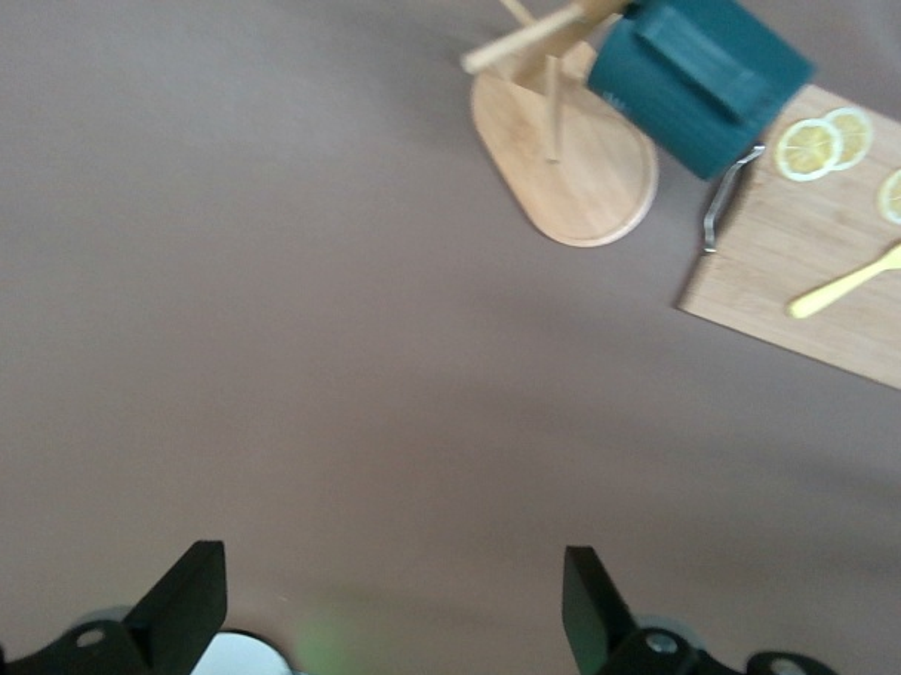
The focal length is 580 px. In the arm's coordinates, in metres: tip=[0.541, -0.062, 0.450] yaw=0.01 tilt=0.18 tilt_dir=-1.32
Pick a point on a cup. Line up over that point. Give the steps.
Cup: pixel (701, 91)
Where the gripper would land: (402, 309)
Offset right in the picture ≈ 0.160 m
Offset up in the picture ≈ 0.159 m
Picture right, in the arm's axes = (cos(yaw), sin(yaw)) = (cos(0.01), sin(0.01)) = (1.000, 0.010)
Picture up, in the arm's axes = (-sin(yaw), cos(yaw)) = (-0.010, 1.000)
Move = offset right × picture right + offset up × picture up = 0.160 × (1.000, 0.010) + 0.159 × (-0.010, 1.000) = (0.158, 0.161) m
Target = tip + move = (0.541, -0.062) + (0.158, 0.161) = (0.699, 0.099) m
Distance to move = √(0.158² + 0.161²) = 0.226 m
Lined up to begin with (within 0.02 m)? 0.226 ≥ 0.02, so no
